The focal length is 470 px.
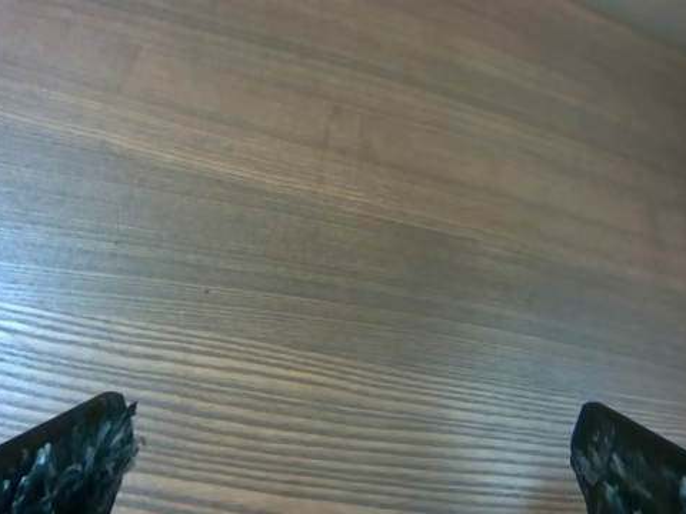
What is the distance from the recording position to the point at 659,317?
0.450 meters

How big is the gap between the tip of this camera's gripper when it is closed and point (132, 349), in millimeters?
248

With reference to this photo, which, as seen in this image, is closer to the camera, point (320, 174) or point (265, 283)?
point (265, 283)

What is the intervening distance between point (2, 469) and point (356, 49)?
0.453m

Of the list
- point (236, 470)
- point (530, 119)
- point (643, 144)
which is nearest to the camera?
point (236, 470)

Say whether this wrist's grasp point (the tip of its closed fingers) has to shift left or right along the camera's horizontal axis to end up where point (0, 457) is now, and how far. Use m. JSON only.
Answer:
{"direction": "left", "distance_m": 0.051}

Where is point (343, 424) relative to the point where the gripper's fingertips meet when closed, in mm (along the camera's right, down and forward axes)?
(-1, 83, 229)

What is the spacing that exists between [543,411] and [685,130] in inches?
17.74

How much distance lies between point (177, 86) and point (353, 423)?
11.61 inches

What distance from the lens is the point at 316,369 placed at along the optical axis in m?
0.331

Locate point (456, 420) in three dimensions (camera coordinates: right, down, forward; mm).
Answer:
(87, 125, 349)

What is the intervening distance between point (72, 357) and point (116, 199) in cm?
11.1

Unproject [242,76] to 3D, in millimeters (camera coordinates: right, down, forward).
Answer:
(-86, -154, 398)

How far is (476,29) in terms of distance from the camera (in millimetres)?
517

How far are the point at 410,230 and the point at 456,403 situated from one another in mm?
145

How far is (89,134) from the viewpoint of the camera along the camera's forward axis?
0.340 m

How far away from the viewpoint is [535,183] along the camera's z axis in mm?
462

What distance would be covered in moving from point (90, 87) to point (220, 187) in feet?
0.402

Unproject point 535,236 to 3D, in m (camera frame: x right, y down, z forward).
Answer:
(0.184, -0.020, 0.437)

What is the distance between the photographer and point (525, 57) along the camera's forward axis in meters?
0.527

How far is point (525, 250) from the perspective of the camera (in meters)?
0.426

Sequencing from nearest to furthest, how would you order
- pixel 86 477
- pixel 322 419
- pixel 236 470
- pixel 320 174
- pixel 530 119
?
pixel 86 477
pixel 236 470
pixel 322 419
pixel 320 174
pixel 530 119

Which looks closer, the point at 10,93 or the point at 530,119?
the point at 10,93

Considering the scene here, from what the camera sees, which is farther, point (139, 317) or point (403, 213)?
point (403, 213)

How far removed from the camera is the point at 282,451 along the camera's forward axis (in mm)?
306

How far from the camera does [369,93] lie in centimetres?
43.5

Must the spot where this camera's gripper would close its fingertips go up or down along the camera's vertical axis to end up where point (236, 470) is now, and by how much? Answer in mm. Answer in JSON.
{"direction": "down", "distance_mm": 101}
